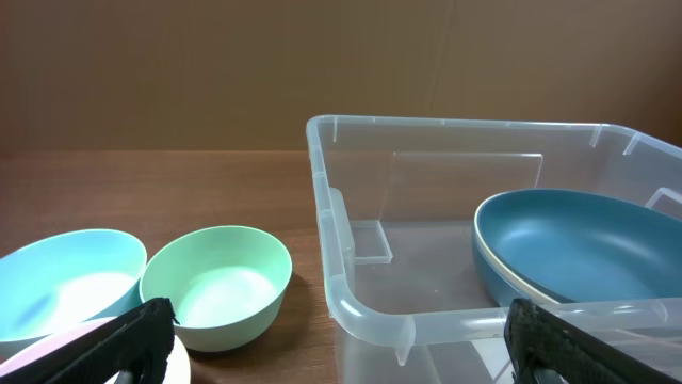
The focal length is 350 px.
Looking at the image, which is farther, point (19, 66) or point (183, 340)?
point (19, 66)

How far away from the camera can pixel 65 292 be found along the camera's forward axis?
30.8 cm

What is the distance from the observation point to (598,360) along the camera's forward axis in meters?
0.062

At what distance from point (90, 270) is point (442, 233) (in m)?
0.374

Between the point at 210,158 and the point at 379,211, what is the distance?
1.021 feet

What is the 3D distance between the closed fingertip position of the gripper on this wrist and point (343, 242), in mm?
105

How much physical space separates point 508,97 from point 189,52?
0.539 metres

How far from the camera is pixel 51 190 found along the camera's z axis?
0.457 metres

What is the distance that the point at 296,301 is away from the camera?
0.321m

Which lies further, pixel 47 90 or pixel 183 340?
pixel 47 90

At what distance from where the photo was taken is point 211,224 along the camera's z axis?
0.414m

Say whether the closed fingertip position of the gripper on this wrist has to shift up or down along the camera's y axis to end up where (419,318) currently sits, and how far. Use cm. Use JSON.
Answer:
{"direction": "down", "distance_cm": 1.9}

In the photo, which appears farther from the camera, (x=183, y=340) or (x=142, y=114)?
(x=142, y=114)

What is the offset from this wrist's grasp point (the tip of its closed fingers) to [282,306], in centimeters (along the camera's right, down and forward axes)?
(-5.3, 6.9, 21.8)

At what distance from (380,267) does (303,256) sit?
3.31 inches

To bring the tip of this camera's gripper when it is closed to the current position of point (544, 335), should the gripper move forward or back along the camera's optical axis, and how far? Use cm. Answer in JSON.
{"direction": "back", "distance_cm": 1.8}

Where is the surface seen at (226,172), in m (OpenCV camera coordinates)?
(-0.177, -0.032, 0.530)

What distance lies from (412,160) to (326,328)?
20.4 centimetres

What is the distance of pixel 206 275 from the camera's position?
0.332 metres

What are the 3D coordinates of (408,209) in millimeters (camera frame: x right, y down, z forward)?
(82, 20, 428)

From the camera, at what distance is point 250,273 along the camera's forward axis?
34.2 cm

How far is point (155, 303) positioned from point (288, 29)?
0.503 meters

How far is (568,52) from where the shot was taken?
58.9cm

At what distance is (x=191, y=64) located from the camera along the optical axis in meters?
0.518

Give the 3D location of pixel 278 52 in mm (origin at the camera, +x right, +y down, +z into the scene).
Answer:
(-97, -214, 526)

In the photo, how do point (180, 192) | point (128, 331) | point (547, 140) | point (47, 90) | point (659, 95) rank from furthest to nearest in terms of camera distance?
point (659, 95), point (47, 90), point (180, 192), point (547, 140), point (128, 331)

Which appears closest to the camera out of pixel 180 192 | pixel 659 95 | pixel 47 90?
pixel 180 192
